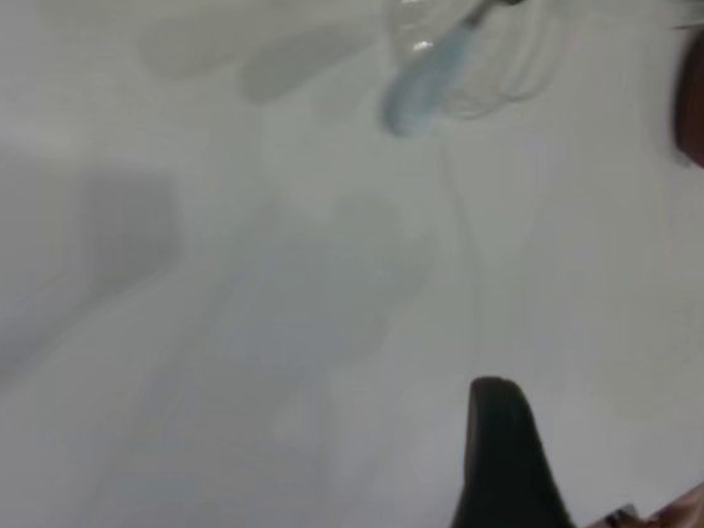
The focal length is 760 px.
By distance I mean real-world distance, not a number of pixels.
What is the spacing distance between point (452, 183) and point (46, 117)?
16.1 cm

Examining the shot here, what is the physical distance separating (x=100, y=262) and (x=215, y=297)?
3.8 cm

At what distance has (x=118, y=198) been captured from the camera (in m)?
0.186

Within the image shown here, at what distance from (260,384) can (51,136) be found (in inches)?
3.98

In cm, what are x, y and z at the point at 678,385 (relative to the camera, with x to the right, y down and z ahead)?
(24.4, 9.1, 57.1)

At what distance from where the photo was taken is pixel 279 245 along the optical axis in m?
0.230

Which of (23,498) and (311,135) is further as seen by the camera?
(311,135)

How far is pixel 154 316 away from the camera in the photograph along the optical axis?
0.202m

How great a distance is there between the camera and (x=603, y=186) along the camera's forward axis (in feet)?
1.284

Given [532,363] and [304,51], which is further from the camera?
[532,363]

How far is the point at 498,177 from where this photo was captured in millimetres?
314

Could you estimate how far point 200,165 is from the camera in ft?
0.662

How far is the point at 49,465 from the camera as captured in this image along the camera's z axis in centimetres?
18.8

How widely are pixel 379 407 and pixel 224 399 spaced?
80 millimetres

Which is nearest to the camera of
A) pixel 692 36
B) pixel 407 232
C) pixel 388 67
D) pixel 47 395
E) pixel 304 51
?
pixel 47 395

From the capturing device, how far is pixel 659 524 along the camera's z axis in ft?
2.058

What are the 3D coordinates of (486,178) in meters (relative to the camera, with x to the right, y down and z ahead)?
(0.055, -0.035, 0.308)

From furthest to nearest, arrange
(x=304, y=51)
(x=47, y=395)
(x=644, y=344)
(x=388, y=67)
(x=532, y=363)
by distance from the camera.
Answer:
(x=644, y=344) → (x=532, y=363) → (x=388, y=67) → (x=304, y=51) → (x=47, y=395)

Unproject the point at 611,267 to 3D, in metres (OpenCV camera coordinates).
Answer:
(0.145, 0.002, 0.425)

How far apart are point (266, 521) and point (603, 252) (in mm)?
246

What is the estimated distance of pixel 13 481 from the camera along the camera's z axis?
0.182 metres

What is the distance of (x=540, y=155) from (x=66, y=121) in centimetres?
22.1

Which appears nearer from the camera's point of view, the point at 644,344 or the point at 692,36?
the point at 692,36
